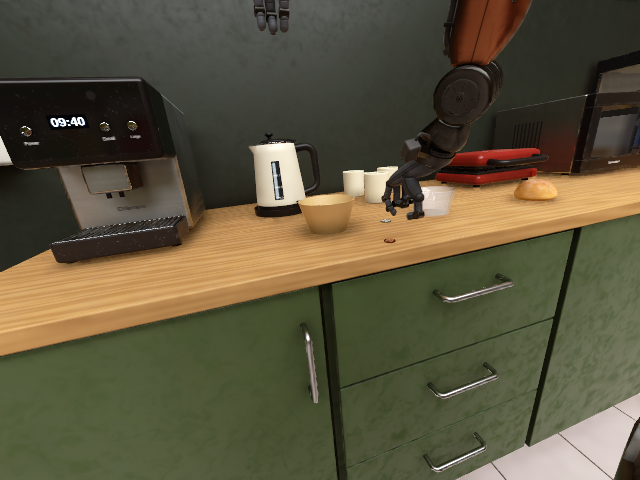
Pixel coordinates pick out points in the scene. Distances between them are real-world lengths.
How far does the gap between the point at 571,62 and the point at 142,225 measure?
2.05m

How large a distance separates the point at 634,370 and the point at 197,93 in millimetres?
1796

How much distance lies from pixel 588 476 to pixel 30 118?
5.640ft

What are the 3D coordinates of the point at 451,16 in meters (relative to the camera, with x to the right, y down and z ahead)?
(0.149, -0.253, 0.294)

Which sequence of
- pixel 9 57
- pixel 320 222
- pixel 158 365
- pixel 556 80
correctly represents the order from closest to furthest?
1. pixel 158 365
2. pixel 320 222
3. pixel 9 57
4. pixel 556 80

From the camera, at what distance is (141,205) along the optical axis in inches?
25.32

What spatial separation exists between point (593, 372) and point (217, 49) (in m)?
1.62

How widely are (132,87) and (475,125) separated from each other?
4.562 feet

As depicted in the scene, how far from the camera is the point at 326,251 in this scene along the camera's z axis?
1.565ft

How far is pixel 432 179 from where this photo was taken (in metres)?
1.29

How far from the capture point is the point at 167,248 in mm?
579

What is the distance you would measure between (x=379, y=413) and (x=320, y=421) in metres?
0.14

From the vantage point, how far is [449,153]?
386 millimetres

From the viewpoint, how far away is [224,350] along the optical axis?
423 mm

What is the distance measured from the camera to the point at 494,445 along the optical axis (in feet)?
2.50

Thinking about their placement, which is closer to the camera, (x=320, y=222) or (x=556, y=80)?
(x=320, y=222)

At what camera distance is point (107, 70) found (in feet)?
2.71

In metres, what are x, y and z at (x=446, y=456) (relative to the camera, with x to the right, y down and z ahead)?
(0.343, 0.587, 0.704)

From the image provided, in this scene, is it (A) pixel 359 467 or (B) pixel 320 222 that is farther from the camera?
(A) pixel 359 467

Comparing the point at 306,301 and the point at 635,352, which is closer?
the point at 306,301

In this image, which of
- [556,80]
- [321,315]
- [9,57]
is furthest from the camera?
[556,80]

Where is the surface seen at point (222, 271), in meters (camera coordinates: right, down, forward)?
(-0.162, 0.052, 0.431)

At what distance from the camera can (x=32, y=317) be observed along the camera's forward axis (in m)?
0.34
